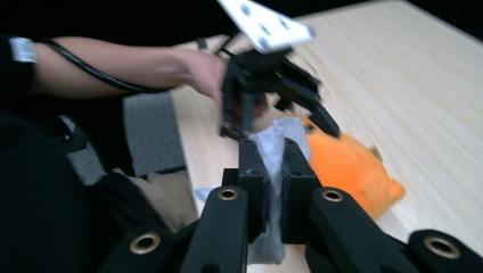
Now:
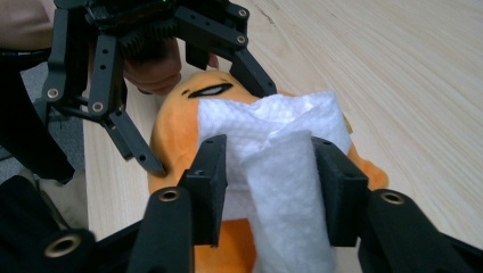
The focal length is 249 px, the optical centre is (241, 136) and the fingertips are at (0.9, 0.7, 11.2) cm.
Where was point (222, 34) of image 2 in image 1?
[308, 95]
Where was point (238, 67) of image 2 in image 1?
[316, 115]
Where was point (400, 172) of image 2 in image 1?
[411, 190]
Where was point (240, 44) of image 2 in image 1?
[316, 101]
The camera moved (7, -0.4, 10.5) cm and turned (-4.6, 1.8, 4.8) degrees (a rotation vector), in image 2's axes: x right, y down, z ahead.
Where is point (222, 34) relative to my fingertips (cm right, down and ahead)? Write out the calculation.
Same point in image 1: (308, 95)
Lens distortion: small
Without the rotation = (308, 95) rotated by (4.6, -1.8, -4.8) degrees = (296, 69)
Shift in x = 296 - 222 = 74 px
Pixels from centre = 296 - 241 = 55 px
Depth = (focal length * move right - pixels from centre * move ahead) / shift = (249 * 7 - 55 * 10.5) / 74 = (1743 - 577.5) / 74 = 1165.5 / 74 = 15.8 cm
Right of the camera = (x - centre x) * depth / focal length = (222 - 241) * 15.8 / 249 = -1.2 cm
Down from the camera = (y - centre y) * depth / focal length = (34 - 136) * 15.8 / 249 = -6.5 cm
From the fingertips = (right, down, depth) - fingertips = (-1.2, -6.5, 15.8) - (0.9, 0.7, 11.2) = (-2.1, -7.2, 4.6) cm
Would closing now pinch that exact spot? no
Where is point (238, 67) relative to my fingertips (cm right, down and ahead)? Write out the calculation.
Same point in image 1: (316, 115)
Lens distortion: small
Without the rotation = (316, 115) rotated by (4.6, -1.8, -4.8) degrees = (305, 89)
Shift in x = 305 - 238 = 67 px
Pixels from centre = 305 - 241 = 64 px
Depth = (focal length * move right - pixels from centre * move ahead) / shift = (249 * 7 - 64 * 10.5) / 67 = (1743 - 672) / 67 = 1071 / 67 = 16.0 cm
Right of the camera = (x - centre x) * depth / focal length = (238 - 241) * 16.0 / 249 = -0.2 cm
Down from the camera = (y - centre y) * depth / focal length = (67 - 136) * 16.0 / 249 = -4.4 cm
From the fingertips = (right, down, depth) - fingertips = (-0.2, -4.4, 16.0) - (0.9, 0.7, 11.2) = (-1.1, -5.1, 4.8) cm
Would closing now pinch that exact spot? no
